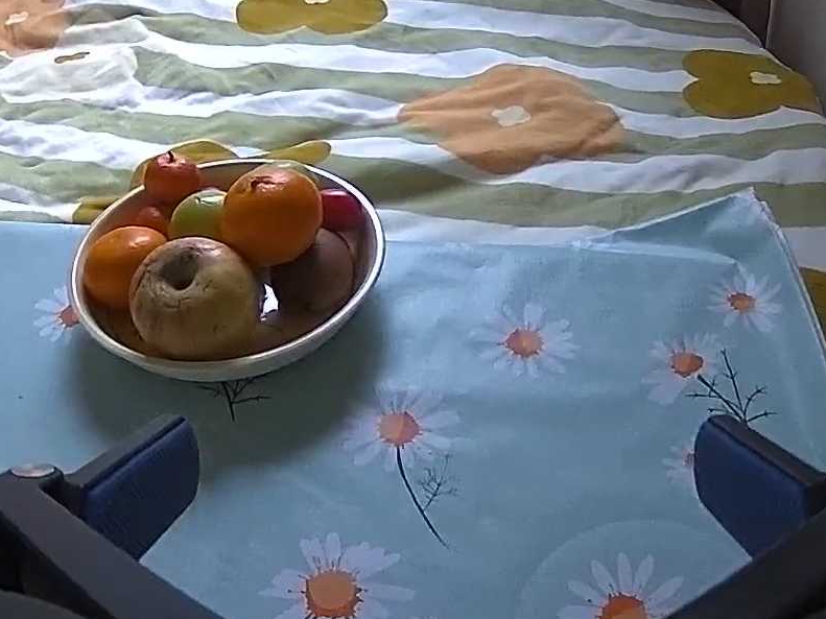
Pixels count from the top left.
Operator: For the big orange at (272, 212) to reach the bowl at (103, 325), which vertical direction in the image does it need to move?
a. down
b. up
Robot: a
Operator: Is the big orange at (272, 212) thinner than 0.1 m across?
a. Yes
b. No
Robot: a
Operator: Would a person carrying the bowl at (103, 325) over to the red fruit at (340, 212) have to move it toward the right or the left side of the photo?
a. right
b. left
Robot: a
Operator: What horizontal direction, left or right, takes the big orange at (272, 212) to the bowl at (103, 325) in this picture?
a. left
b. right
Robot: a
